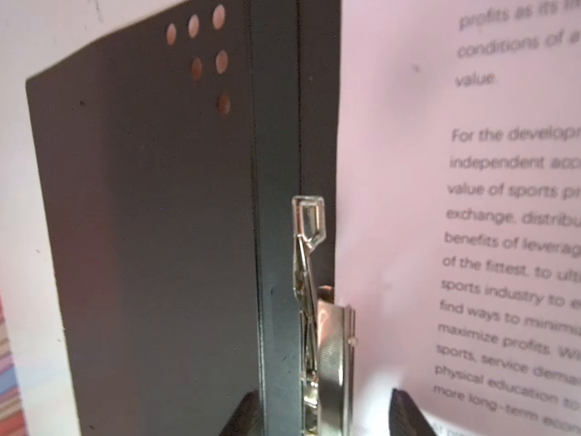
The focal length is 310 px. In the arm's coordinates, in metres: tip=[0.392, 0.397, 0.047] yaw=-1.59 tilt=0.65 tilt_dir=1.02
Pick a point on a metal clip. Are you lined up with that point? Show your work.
Metal clip: at (316, 321)
Going straight down, the gripper lands at: (356, 369)
Error right in the picture ≈ -0.016 m
Error up in the picture ≈ 0.015 m
Picture right, in the arm's axes = (cos(yaw), sin(yaw)) = (cos(-1.59), sin(-1.59)) = (-0.019, -1.000)
Picture up, in the arm's axes = (-sin(yaw), cos(yaw)) = (1.000, -0.019)
Move = error right × picture right + error up × picture up = -0.016 × (-0.019, -1.000) + 0.015 × (1.000, -0.019) = (0.015, 0.016) m
Goal = tip + move = (0.392, 0.397) + (0.015, 0.016) = (0.407, 0.413) m
Length of the move = √(0.015² + 0.016²) = 0.022 m
Lined up (within 0.02 m)? 0.022 ≥ 0.02, so no
